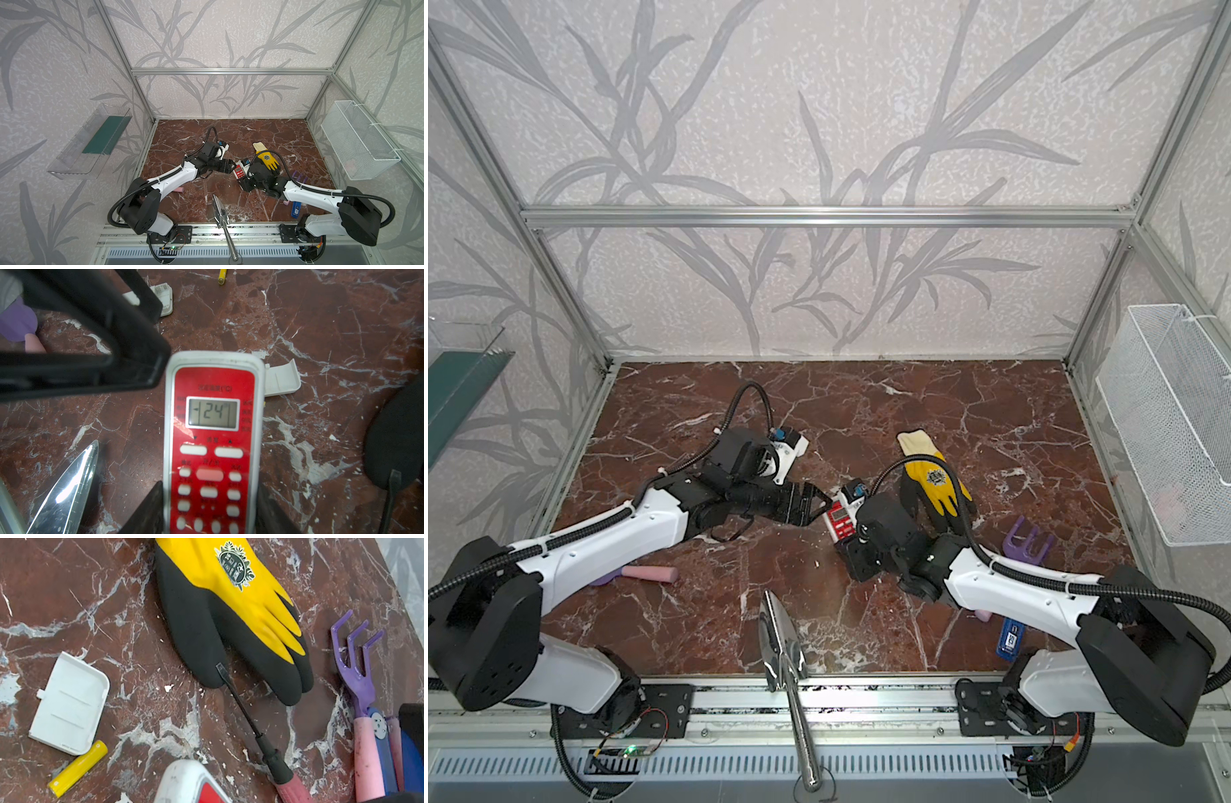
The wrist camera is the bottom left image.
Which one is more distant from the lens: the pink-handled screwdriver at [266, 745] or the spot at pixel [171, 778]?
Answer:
the pink-handled screwdriver at [266, 745]
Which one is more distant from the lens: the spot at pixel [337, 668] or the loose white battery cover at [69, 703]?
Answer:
the spot at pixel [337, 668]
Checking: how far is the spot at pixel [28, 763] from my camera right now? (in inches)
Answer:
7 in
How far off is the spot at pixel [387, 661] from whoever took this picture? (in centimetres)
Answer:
51 cm
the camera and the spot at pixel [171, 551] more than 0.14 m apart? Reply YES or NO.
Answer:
YES
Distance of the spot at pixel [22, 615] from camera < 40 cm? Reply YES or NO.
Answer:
YES
